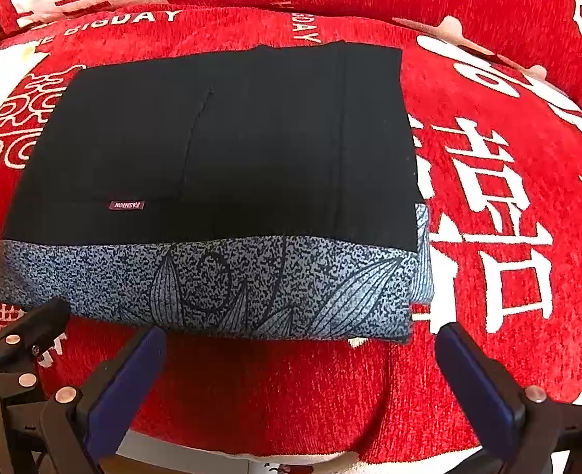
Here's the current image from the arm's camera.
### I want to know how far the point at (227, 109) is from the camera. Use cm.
About 17.6 cm.

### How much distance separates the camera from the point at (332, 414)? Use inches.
About 7.3 in.

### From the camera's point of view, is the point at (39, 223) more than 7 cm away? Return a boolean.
True

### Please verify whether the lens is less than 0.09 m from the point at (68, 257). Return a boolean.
False

